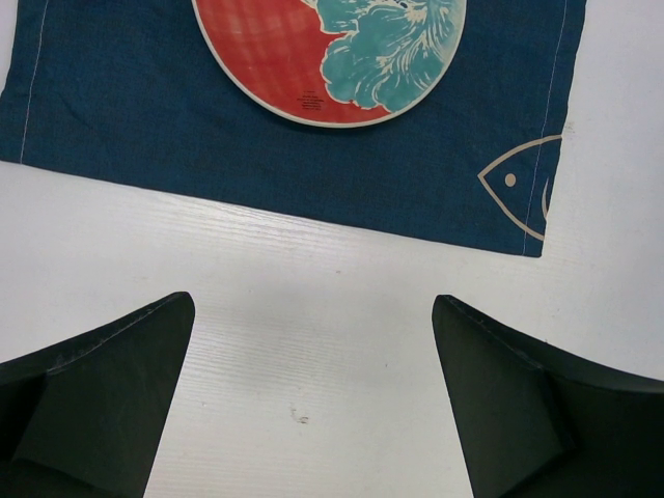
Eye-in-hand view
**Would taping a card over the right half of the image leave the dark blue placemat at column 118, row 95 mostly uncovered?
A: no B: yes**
B

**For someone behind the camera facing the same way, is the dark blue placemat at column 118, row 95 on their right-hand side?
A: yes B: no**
B

